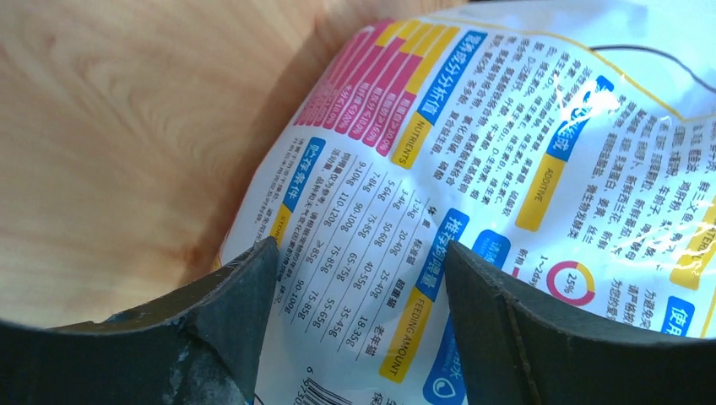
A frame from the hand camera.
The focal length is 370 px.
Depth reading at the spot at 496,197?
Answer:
14.5 centimetres
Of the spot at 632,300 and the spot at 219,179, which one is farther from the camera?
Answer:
The spot at 219,179
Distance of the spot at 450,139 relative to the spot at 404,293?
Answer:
6.5 centimetres
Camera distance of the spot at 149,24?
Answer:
13.5 centimetres
